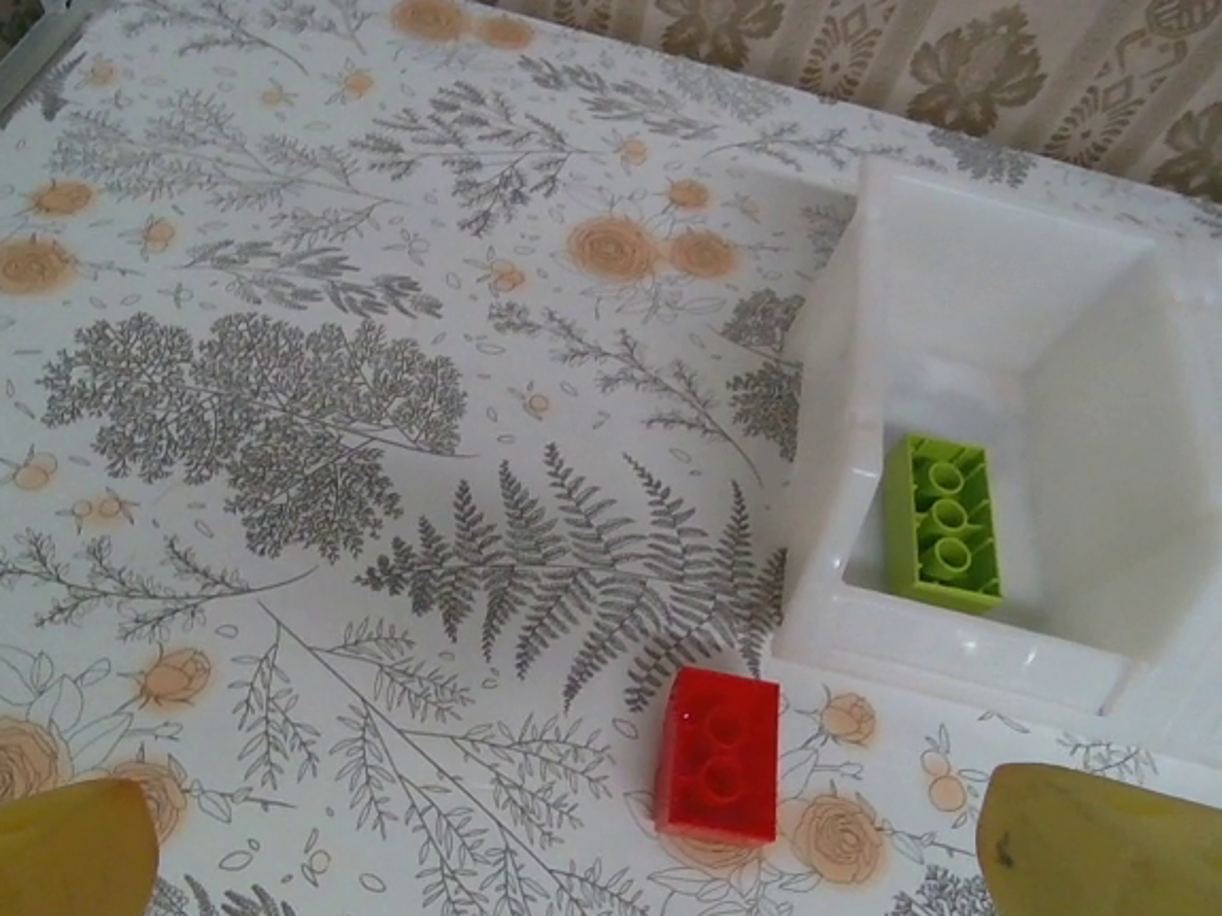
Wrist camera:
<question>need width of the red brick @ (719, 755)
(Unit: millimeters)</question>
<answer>About 36mm.</answer>
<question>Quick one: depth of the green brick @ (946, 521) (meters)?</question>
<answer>About 0.30m.</answer>
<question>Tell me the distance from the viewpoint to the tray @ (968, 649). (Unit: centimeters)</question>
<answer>About 25cm.</answer>
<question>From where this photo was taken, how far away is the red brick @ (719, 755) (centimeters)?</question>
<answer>About 25cm.</answer>
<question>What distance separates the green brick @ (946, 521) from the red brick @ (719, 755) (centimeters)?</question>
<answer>About 13cm.</answer>
